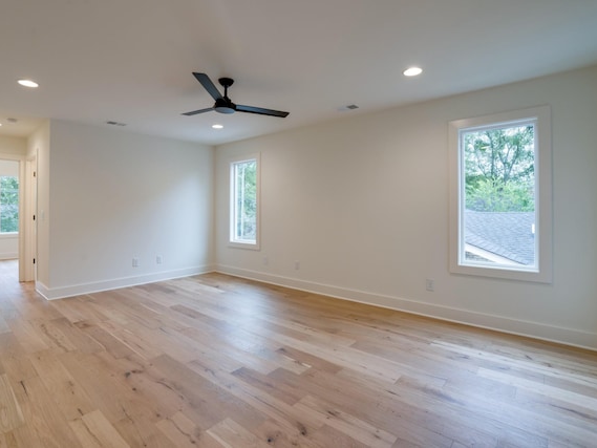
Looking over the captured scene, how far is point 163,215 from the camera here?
5761mm

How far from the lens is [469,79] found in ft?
10.8

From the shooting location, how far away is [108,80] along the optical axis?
10.4ft

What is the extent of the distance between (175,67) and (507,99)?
3286 millimetres

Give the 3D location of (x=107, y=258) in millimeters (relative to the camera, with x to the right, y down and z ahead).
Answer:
(-3026, 548, 5048)

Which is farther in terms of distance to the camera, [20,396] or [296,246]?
[296,246]

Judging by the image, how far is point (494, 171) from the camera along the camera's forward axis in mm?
3629

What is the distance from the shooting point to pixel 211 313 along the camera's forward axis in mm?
3932

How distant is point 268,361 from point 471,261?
252cm

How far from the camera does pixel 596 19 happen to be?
7.66ft

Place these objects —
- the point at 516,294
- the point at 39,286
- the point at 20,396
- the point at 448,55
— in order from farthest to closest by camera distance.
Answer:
the point at 39,286, the point at 516,294, the point at 448,55, the point at 20,396

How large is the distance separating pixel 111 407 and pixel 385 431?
1.68 metres

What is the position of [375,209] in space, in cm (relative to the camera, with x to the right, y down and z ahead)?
(101, -19, 439)

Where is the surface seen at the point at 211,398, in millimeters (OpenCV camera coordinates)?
(-586, 1165, 2168)

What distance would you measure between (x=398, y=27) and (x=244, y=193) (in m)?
4.35

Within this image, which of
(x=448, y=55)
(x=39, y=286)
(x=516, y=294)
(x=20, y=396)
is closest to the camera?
(x=20, y=396)

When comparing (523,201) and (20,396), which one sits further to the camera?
(523,201)

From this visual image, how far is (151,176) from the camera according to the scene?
5567 millimetres

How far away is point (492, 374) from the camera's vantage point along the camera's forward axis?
260 centimetres

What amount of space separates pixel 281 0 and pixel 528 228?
314 centimetres

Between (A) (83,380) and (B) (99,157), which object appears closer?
(A) (83,380)

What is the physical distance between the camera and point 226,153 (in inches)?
251

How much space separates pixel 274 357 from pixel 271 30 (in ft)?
8.46
